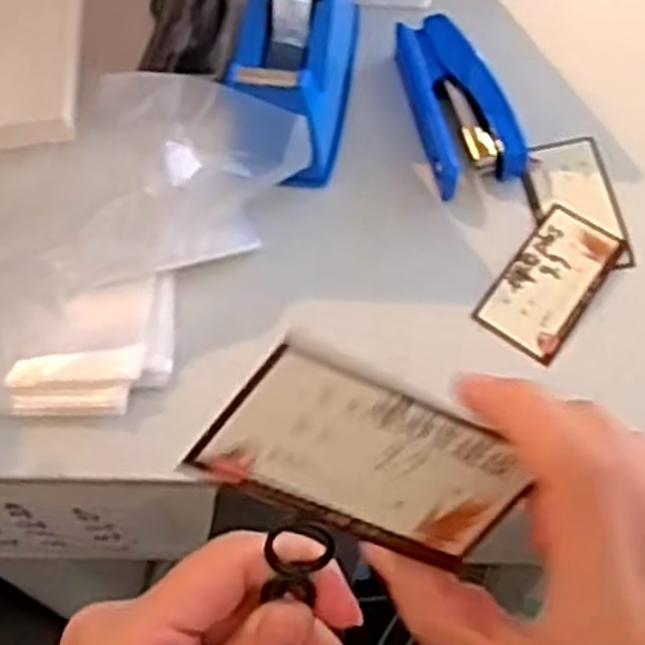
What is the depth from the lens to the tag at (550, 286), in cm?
52.8
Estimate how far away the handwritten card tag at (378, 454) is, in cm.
25.0
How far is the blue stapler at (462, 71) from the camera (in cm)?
56.6
